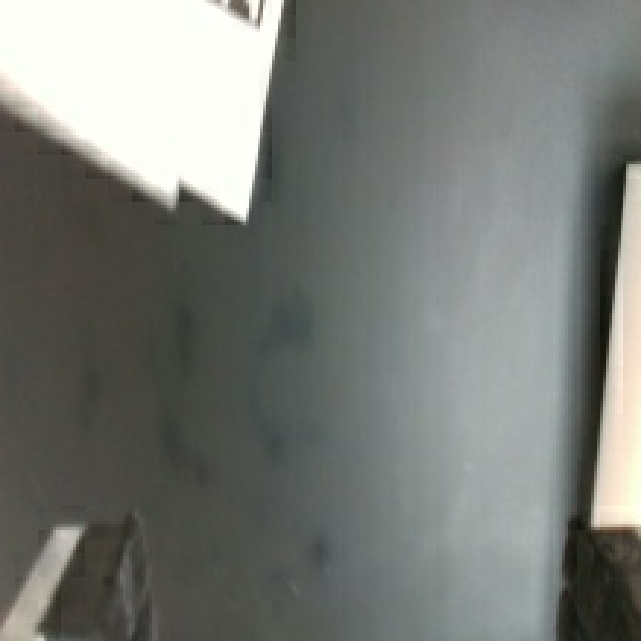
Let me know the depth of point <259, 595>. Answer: 206 millimeters.
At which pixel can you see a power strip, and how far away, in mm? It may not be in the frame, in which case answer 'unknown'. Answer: unknown
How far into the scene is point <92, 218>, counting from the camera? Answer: 165 millimeters.
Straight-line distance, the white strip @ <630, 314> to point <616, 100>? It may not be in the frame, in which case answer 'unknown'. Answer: 45 millimeters.
